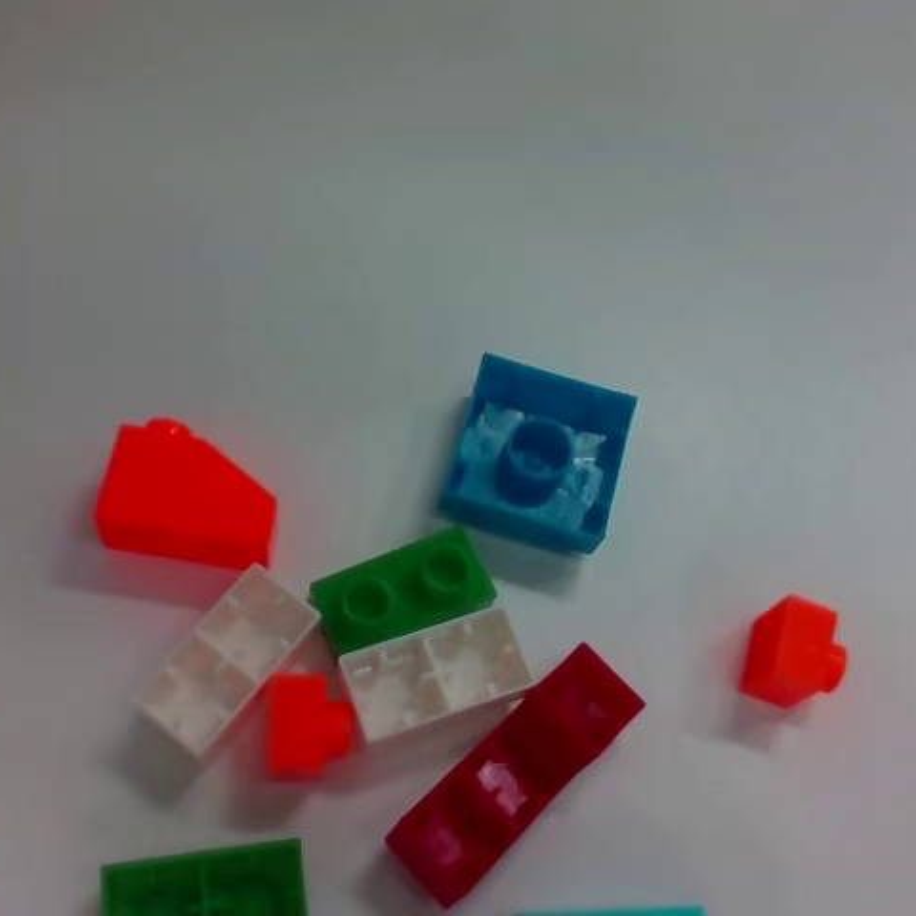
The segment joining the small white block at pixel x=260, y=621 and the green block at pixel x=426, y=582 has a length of 0.029 m.
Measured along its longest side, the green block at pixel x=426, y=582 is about 0.030 m.
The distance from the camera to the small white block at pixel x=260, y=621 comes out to 0.199 m.
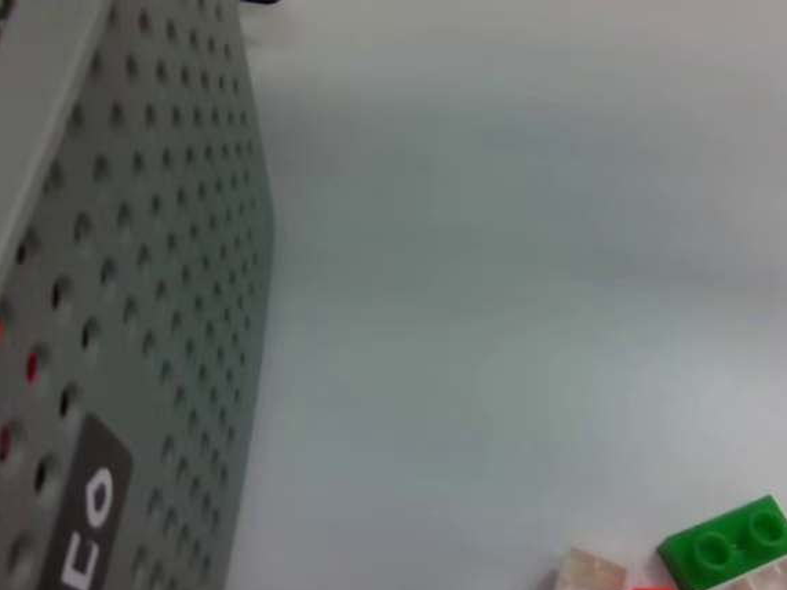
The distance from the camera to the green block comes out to 0.207 m.
